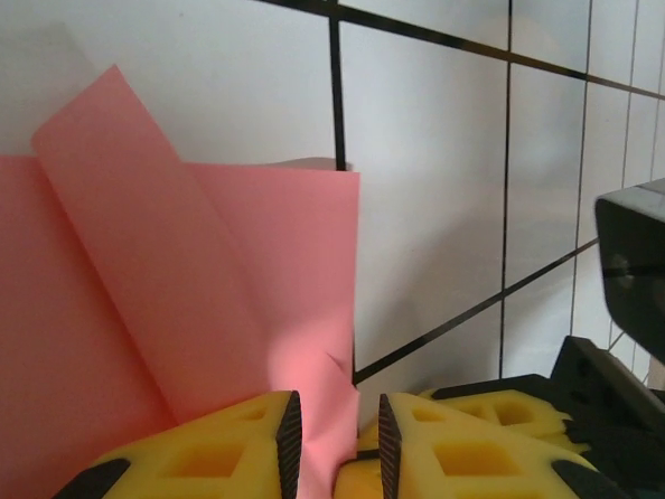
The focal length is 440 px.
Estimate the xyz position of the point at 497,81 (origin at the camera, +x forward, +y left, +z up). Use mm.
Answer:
(172, -64, 66)

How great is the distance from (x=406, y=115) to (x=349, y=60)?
0.091 feet

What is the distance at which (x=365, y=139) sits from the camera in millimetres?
122

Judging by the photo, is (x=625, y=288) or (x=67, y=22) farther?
(x=625, y=288)

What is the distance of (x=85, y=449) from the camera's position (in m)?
0.079

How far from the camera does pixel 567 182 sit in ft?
0.788

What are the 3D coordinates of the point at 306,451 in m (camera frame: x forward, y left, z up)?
(0.116, 0.007, -0.053)

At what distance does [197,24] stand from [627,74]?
32.6cm

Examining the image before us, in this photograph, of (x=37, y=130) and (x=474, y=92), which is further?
(x=474, y=92)

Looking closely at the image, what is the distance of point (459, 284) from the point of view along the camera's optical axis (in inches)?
6.62

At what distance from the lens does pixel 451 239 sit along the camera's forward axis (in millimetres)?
160

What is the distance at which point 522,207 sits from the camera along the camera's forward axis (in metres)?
0.202

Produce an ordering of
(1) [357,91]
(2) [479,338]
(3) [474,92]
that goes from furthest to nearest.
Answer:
1. (2) [479,338]
2. (3) [474,92]
3. (1) [357,91]

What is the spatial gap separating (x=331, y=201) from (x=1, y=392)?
7.8cm

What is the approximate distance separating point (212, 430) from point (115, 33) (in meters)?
0.069

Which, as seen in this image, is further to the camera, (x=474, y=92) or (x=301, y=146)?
(x=474, y=92)

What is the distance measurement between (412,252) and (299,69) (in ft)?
0.223

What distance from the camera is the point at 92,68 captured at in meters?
0.073

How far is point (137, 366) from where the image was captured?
3.30 inches

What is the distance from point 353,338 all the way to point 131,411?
62 mm

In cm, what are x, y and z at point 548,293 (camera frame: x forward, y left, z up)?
(23.8, -11.7, -2.4)

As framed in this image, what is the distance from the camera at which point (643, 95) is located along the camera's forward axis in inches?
13.42

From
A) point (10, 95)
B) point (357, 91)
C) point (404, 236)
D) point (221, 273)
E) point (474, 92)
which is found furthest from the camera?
point (474, 92)
